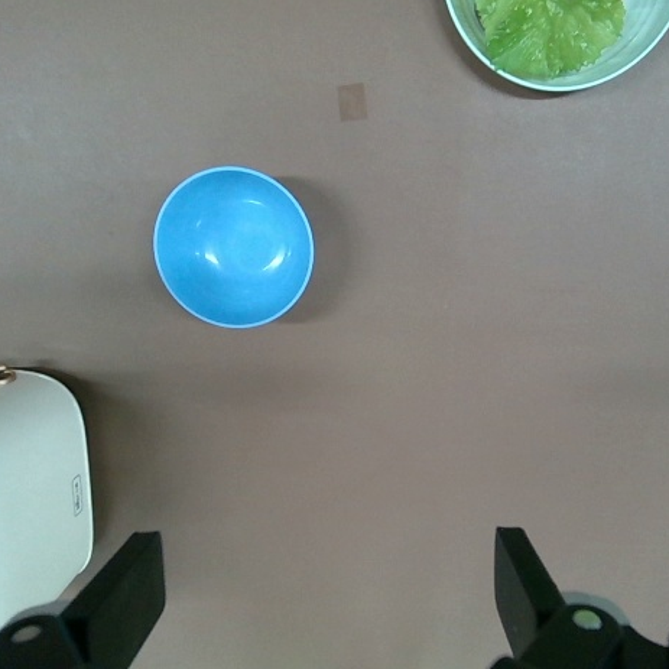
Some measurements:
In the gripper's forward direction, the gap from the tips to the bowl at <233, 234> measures 356 millimetres.
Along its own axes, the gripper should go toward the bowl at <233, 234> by 112 millimetres left and 117 millimetres up.
